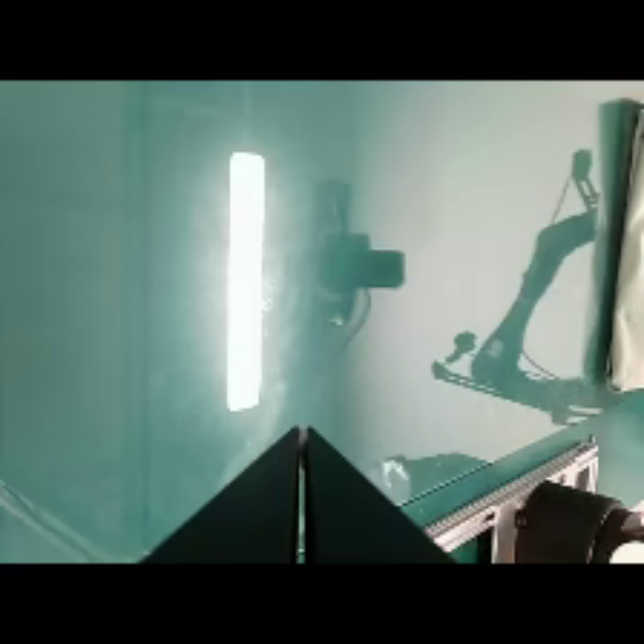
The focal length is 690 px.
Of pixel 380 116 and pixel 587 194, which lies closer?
pixel 380 116

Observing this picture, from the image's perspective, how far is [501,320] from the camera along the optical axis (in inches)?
24.23

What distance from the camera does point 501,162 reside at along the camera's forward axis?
1.906 ft

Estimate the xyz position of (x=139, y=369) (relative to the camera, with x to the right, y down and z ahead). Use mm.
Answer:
(-81, 18, 350)

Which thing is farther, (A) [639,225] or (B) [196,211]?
(A) [639,225]

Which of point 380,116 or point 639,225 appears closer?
point 380,116

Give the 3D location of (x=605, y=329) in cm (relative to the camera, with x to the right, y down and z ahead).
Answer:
(35.2, -0.5, 79.6)

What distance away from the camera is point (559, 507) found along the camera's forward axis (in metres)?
0.650

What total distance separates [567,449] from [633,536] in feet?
0.547

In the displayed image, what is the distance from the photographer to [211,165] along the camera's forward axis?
0.366 m

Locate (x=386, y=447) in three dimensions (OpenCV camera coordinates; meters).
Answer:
(0.064, 0.085, 0.514)

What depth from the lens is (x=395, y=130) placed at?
47.3 centimetres

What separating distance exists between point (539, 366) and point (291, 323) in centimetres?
35.7

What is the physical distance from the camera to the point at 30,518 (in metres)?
0.318

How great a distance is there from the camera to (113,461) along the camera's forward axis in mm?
346

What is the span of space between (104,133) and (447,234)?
11.67 inches

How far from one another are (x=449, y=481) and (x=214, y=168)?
35.1 cm

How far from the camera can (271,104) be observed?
1.281 ft

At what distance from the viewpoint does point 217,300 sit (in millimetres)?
380

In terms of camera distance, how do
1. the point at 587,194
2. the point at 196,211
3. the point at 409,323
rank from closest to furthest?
the point at 196,211, the point at 409,323, the point at 587,194

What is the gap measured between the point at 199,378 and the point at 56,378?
8.4cm

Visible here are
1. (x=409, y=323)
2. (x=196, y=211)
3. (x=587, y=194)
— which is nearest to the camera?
(x=196, y=211)

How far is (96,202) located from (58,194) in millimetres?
19
